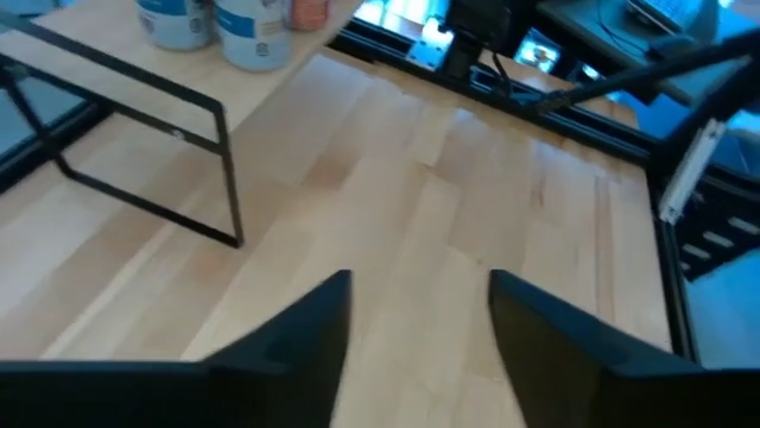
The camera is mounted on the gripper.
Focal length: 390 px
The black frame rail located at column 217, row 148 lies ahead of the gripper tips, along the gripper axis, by 18cm.
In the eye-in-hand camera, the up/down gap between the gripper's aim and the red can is 11cm up.
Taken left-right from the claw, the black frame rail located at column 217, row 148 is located 13cm left.
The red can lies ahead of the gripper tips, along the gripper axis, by 31cm.
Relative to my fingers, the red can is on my left.
